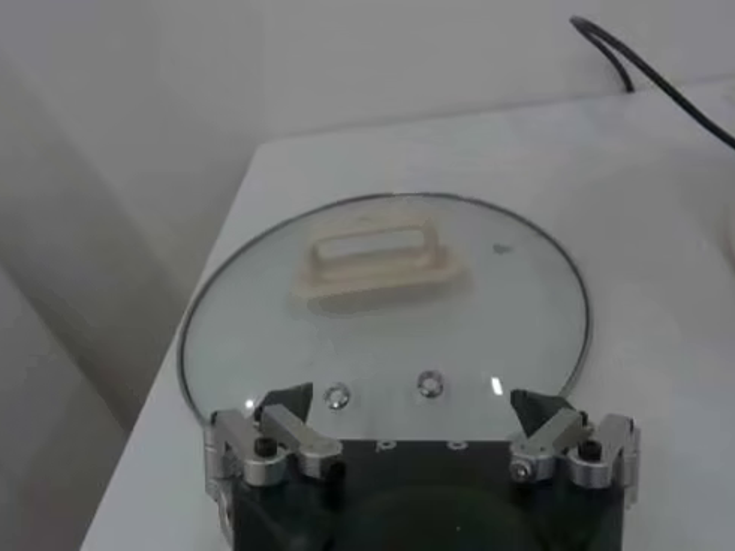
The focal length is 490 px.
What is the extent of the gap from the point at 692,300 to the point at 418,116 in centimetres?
38.2

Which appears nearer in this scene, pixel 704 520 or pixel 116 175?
pixel 704 520

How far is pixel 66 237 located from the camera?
69.1 cm

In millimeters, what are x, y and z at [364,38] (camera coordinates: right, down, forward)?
(-3, -260, 541)

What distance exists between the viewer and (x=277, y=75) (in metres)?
0.565

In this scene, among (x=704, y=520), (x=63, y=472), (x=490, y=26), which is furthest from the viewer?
(x=63, y=472)

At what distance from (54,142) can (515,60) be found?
55.8cm

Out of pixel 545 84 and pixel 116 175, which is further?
pixel 116 175

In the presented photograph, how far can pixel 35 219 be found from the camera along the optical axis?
672mm

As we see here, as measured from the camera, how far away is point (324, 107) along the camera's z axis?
0.587m

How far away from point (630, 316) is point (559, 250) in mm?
75

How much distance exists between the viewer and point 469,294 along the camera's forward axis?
1.119ft

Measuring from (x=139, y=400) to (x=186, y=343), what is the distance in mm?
662

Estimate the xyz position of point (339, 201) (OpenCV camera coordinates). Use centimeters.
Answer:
(-2.6, -6.9, 45.9)

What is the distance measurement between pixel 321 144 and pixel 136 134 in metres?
0.226

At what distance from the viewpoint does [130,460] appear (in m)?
0.286

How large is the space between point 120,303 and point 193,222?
202mm

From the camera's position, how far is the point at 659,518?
0.215 m

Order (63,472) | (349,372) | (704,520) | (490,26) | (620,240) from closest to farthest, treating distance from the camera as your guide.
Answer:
(704,520)
(349,372)
(620,240)
(490,26)
(63,472)

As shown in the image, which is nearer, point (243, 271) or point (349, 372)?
point (349, 372)

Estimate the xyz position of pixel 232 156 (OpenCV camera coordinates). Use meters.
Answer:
(-0.167, -0.148, 0.622)

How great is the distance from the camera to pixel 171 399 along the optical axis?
1.032 ft

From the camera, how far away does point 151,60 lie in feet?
1.811
